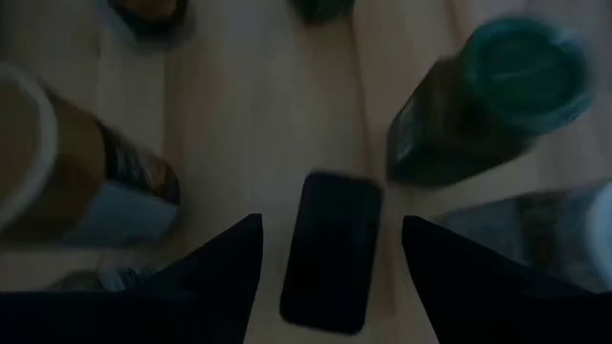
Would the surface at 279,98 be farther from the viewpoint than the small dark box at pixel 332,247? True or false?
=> true
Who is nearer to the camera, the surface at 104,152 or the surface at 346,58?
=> the surface at 104,152
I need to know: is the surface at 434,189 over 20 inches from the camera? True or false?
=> false
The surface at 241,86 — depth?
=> 8.6 inches
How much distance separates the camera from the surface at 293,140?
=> 8.3 inches
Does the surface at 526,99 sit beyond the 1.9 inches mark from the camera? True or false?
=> true
